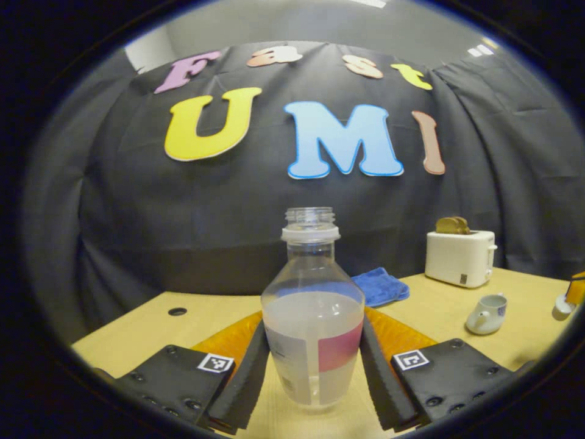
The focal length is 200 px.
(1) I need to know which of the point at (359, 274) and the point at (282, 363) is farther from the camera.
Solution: the point at (359, 274)
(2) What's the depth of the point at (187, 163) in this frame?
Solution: approx. 52.7cm
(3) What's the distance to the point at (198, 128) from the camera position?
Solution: approx. 53.2cm
